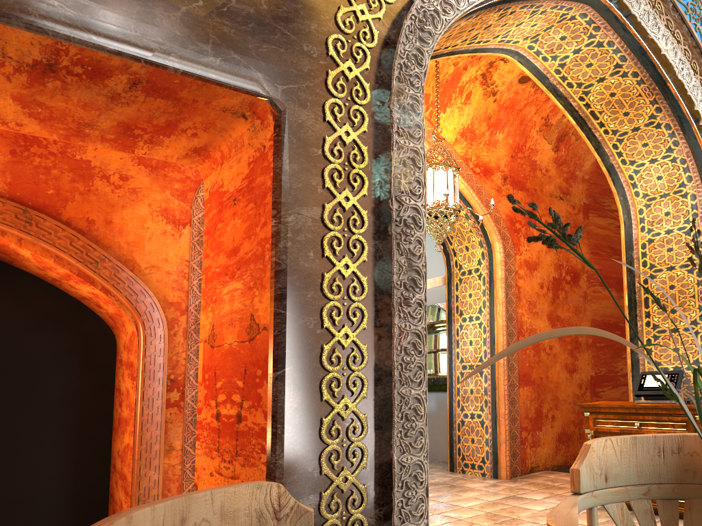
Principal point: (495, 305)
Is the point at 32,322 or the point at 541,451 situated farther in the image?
the point at 541,451

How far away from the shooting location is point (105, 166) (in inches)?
198

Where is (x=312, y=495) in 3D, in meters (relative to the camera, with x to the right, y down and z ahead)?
(-0.80, 0.87, 2.67)

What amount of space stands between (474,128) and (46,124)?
5.46 meters

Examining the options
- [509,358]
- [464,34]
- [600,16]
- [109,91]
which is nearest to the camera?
[109,91]

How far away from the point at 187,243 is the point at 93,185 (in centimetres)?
85

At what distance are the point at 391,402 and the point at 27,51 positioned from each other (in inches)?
83.2

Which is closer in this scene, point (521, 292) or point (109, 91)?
point (109, 91)

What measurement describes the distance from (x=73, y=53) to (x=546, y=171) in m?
7.11

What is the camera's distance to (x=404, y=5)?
3321 mm

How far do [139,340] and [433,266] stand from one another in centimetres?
554

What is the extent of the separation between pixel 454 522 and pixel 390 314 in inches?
128

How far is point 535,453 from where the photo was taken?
8.17 metres

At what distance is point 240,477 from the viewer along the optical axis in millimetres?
2820

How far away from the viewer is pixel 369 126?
3.08 meters

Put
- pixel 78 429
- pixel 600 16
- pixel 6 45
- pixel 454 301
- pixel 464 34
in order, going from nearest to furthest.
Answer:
1. pixel 6 45
2. pixel 464 34
3. pixel 600 16
4. pixel 78 429
5. pixel 454 301

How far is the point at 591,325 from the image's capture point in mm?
9312

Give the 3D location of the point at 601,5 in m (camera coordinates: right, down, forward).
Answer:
(0.86, -2.46, 4.80)

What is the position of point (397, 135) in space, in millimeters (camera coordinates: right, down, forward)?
(-511, -897, 3086)

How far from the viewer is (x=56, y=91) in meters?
2.58

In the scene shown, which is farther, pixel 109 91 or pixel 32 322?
pixel 32 322

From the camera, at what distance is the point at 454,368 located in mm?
8575

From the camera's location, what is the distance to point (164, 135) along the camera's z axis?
307 cm
